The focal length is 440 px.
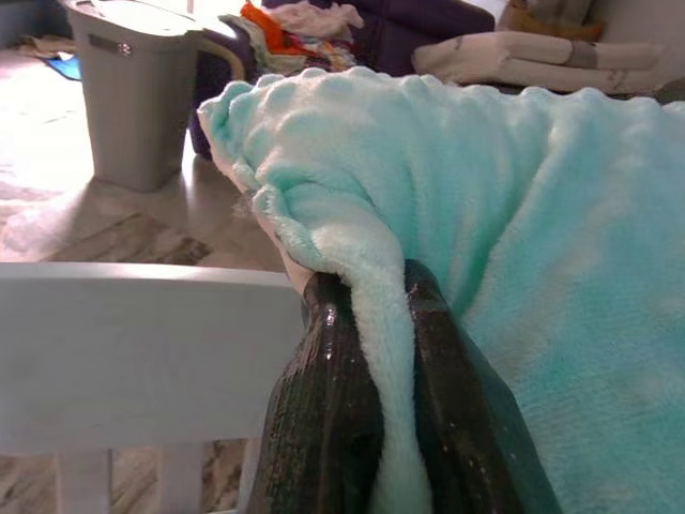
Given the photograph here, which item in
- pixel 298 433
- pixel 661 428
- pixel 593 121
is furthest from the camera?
pixel 593 121

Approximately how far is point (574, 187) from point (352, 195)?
0.207 ft

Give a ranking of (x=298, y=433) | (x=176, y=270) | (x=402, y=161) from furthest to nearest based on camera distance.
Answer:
1. (x=176, y=270)
2. (x=402, y=161)
3. (x=298, y=433)

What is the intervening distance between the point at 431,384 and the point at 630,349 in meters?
0.06

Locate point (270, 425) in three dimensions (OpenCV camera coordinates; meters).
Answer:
(-0.011, 0.024, 0.063)

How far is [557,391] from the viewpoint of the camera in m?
0.09

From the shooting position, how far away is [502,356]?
3.64 inches

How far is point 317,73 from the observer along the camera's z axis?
139 millimetres

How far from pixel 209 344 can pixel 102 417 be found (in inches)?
4.04

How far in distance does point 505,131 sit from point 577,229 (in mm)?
40

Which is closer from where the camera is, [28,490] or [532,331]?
[532,331]

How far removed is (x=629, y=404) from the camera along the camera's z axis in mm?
84

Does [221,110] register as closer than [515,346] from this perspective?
No

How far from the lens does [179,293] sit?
0.35m

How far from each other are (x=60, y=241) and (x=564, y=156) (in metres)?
1.41

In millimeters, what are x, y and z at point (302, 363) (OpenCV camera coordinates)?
(-6, 16, 64)

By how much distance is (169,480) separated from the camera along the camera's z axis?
16.05 inches

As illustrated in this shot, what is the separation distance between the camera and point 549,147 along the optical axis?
12.9 cm

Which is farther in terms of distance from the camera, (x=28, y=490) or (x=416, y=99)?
(x=28, y=490)

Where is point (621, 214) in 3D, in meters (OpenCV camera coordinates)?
(0.071, -0.011, 0.112)

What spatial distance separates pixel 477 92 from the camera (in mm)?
147

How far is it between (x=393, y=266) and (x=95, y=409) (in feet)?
1.20

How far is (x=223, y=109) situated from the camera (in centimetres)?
14.7
